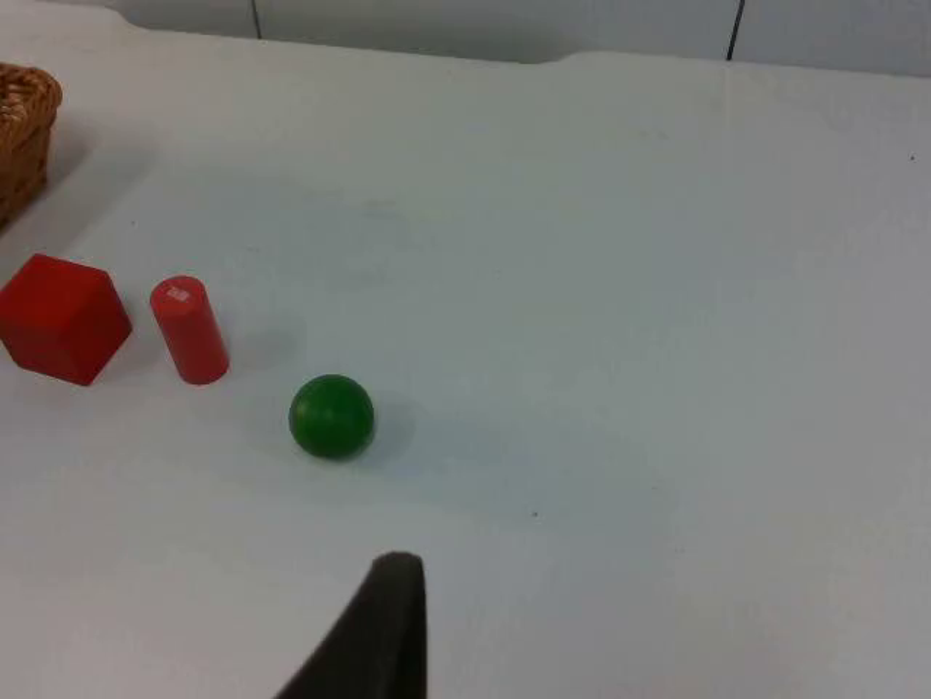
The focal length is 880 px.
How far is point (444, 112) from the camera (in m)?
0.683
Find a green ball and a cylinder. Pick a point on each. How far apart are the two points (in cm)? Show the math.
Green ball: at (332, 415), depth ≈ 44.7 cm
Cylinder: at (189, 332), depth ≈ 47.2 cm
Gap across the image ≈ 9.0 cm
Depth gap = 47.2 - 44.7 = 2.5 cm
Total distance = √(gap across the image² + depth gap²) = √(9.0² + 2.5²) = 9.3 cm
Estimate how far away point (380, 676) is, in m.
0.084
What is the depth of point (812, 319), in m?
0.536
